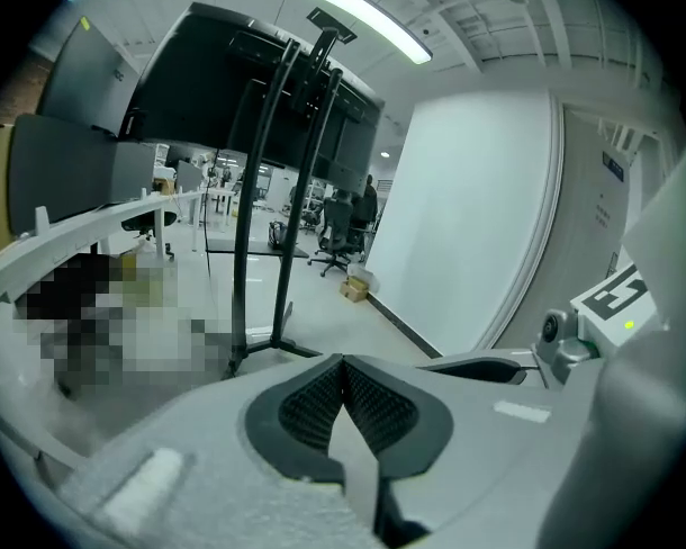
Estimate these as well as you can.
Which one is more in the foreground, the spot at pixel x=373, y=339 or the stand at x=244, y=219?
the stand at x=244, y=219

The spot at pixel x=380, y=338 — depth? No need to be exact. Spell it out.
one hundred thirty-five centimetres

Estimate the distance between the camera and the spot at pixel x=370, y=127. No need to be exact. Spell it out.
seventy-eight centimetres

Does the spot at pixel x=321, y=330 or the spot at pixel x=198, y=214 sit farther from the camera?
the spot at pixel x=198, y=214

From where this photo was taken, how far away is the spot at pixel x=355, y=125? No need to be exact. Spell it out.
seventy-two centimetres

